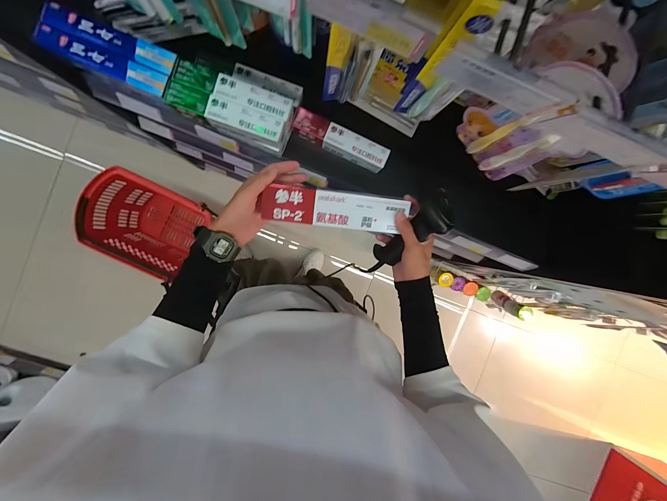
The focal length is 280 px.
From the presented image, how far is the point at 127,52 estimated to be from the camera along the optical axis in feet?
1.705

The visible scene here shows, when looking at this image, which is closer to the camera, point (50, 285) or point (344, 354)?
point (344, 354)

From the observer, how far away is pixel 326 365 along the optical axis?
309 mm

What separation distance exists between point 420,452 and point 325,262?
1.179 m

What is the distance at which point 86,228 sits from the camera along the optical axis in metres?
1.044

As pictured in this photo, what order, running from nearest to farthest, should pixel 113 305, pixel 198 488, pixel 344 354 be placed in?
pixel 198 488 → pixel 344 354 → pixel 113 305

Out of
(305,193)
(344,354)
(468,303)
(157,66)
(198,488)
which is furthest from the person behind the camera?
(468,303)

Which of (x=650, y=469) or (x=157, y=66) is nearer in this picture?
(x=157, y=66)

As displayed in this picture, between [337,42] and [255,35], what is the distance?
1.521ft

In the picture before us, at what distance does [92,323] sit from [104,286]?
0.194 m

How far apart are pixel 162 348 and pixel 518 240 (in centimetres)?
85.0

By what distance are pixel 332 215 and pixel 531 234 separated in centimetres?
60.4

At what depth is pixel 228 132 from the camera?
0.613 m

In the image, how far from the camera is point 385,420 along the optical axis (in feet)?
0.835

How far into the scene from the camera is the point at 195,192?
58.79 inches

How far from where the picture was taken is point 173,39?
62.0cm

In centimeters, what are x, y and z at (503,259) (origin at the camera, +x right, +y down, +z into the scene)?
(49.4, 2.7, 82.1)

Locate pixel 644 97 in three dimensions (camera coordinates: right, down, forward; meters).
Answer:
(0.329, -0.161, 0.298)

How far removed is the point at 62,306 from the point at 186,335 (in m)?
1.491

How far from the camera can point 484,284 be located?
124.7cm

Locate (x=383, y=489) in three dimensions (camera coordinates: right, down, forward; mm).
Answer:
(35, 166, 196)

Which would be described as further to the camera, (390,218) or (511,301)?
(511,301)

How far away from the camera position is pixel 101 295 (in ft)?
4.808
